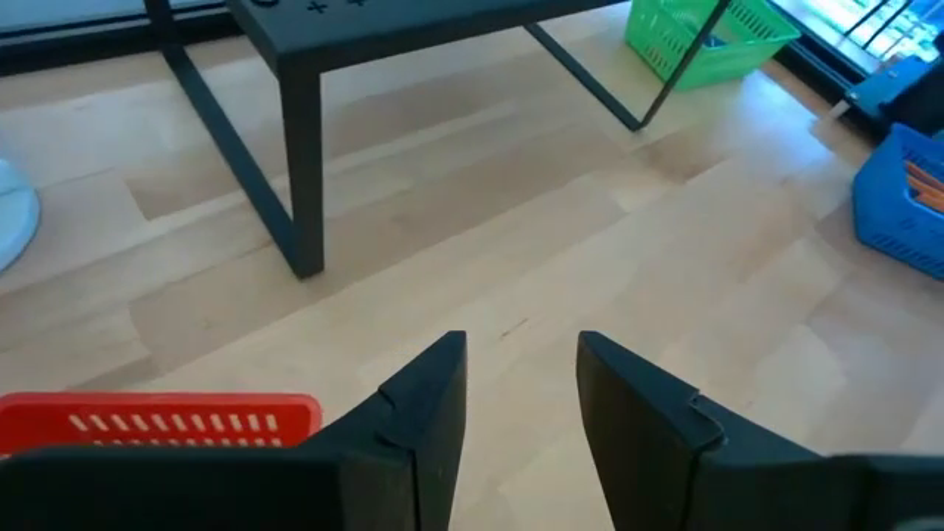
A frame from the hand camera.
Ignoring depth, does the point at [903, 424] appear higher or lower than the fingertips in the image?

lower

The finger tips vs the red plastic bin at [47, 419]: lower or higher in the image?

higher

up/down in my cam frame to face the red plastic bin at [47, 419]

down

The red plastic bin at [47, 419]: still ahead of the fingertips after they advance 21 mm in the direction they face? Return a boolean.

true

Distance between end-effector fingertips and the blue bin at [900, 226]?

around 444 mm

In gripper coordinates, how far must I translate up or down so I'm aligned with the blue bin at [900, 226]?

down 43 mm

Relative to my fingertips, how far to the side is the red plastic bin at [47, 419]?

left 170 mm

